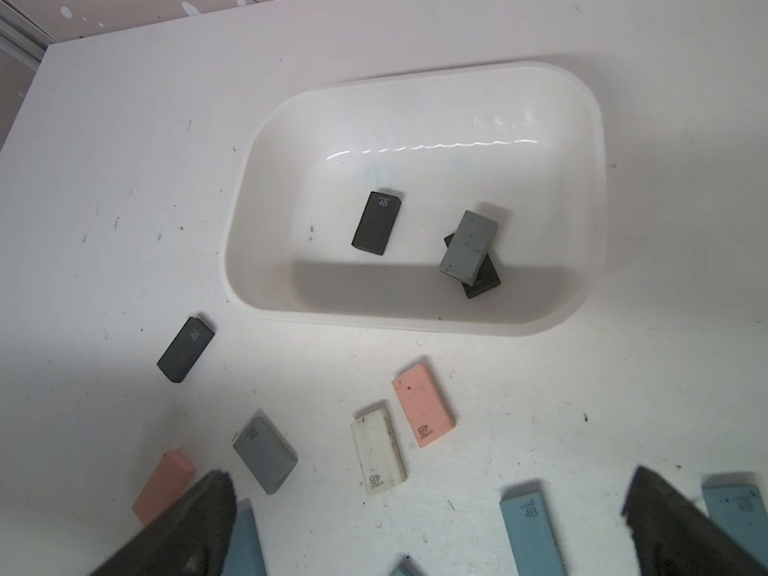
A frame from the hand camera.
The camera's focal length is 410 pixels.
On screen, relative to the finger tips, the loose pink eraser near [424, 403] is higher.
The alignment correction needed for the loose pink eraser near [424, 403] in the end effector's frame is 0.1 inches to the left and 4.2 inches down.
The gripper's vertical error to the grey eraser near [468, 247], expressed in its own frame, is 1.1 inches down.
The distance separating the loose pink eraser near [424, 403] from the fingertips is 6.8 inches.
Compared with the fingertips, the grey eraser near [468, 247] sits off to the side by 1.0 inches to the right.
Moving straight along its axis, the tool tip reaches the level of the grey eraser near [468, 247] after 7.4 inches.
